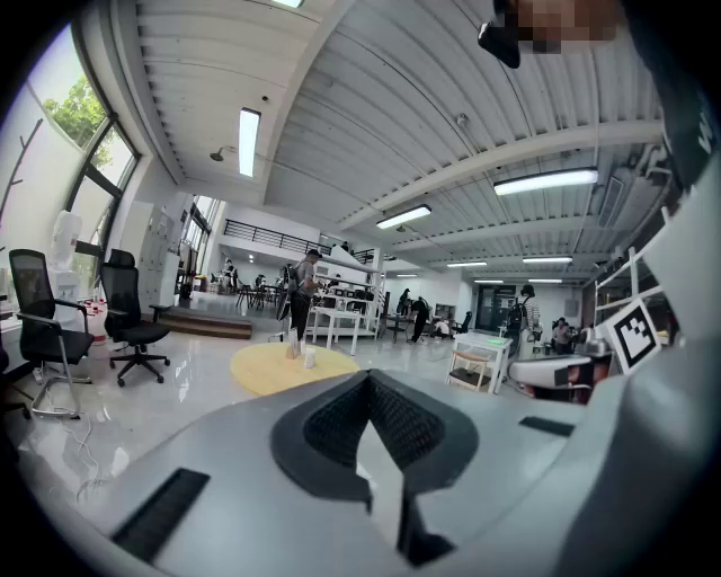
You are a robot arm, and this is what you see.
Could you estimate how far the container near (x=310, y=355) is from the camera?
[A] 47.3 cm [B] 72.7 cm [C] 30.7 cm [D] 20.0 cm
[B]
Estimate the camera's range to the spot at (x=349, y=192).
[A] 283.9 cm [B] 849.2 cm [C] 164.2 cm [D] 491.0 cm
[A]
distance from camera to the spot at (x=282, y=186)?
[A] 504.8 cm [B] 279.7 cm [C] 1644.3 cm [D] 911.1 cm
[B]
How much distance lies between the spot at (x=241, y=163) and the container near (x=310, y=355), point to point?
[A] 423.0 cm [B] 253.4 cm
[B]
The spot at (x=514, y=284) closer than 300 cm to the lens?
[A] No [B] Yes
[A]
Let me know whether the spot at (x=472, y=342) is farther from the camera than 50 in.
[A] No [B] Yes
[B]
